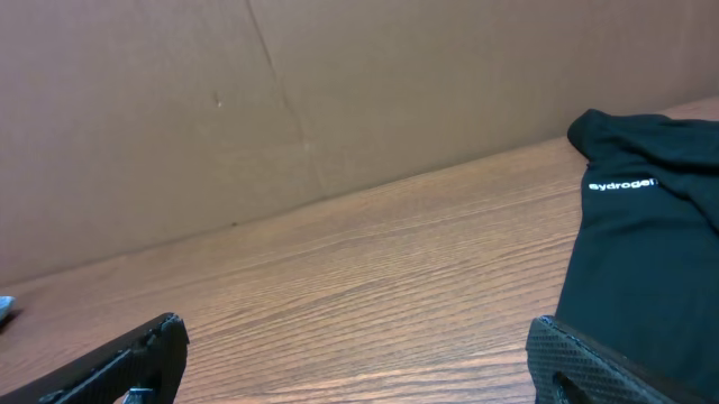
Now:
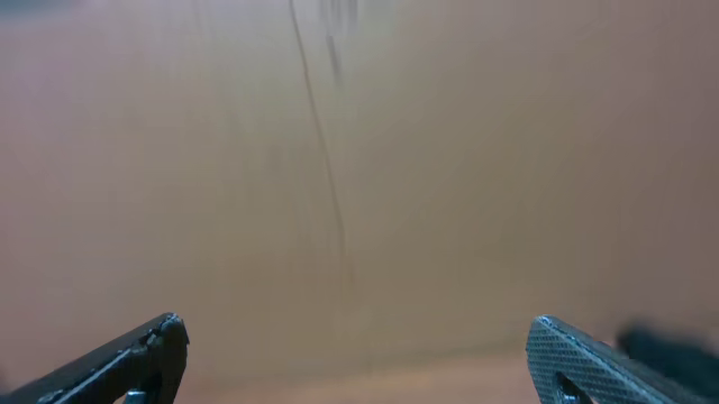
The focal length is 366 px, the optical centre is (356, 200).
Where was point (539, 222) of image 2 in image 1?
out of view
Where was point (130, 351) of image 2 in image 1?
on the gripper
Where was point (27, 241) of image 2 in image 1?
out of view
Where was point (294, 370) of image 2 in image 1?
[246, 199]
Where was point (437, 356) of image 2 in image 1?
[392, 161]
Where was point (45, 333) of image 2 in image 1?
out of view
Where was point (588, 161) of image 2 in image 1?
out of view
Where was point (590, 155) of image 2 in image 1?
out of view
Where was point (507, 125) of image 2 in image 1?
out of view
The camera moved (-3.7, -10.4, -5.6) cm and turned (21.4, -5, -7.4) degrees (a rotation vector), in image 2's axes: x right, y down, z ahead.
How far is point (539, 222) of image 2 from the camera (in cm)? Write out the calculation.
In image 1: out of view, so can't triangulate
Estimated depth ≈ 58.9 cm
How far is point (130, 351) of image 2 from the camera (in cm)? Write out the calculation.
In image 1: it moves with the camera, so can't triangulate
Estimated depth ≈ 7.2 cm
